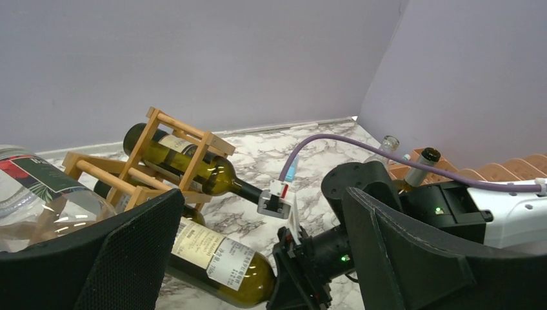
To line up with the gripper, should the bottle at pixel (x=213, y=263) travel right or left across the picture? right
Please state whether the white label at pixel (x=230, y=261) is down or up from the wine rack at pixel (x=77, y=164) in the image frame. down
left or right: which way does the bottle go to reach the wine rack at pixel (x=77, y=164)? left
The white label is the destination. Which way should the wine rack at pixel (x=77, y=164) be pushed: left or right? right
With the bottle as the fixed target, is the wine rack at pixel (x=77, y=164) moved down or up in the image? down
